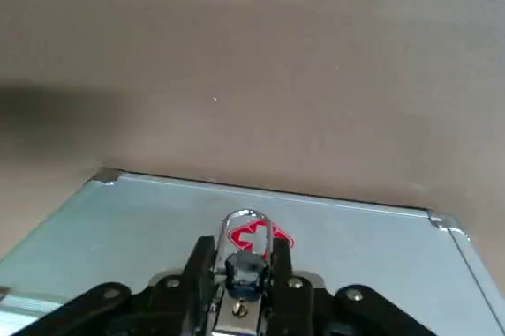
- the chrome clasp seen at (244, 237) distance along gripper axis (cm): 2.7
